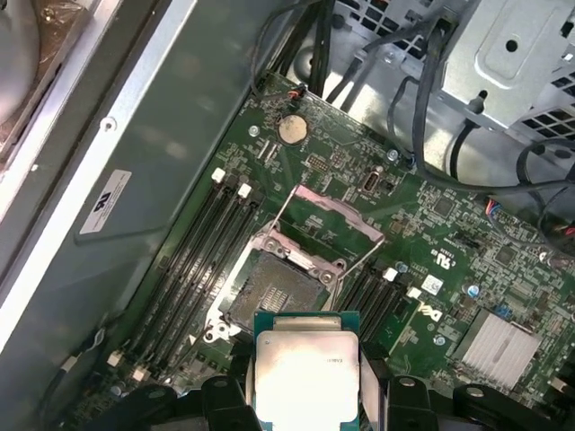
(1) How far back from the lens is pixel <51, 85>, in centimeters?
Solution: 28.0
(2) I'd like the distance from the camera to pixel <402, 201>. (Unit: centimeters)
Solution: 26.1
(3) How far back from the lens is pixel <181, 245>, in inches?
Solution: 10.1
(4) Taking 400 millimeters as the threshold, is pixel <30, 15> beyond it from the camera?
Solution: no
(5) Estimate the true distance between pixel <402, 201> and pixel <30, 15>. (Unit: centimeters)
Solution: 30.8
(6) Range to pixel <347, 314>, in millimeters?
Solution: 152
